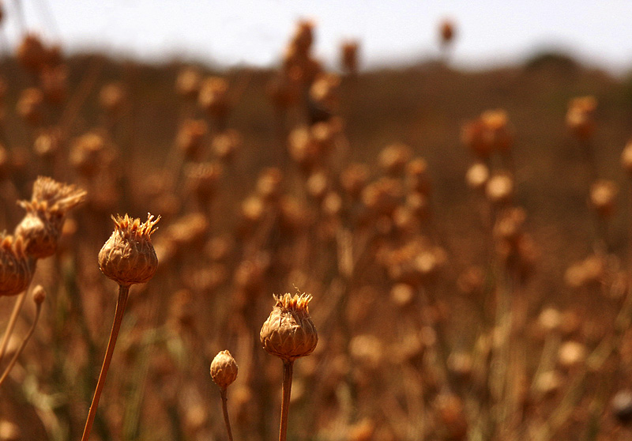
Checking the small round bud at (129, 251) against the seed pod at (47, 216), the one with less depth is the small round bud.
Of point (29, 246) and point (279, 341), the lower depth value goes to point (279, 341).
Relative to the camera, point (50, 210) sits at a depth of 297 millimeters.
In camera coordinates, point (274, 337) has a depth of 242 millimeters.
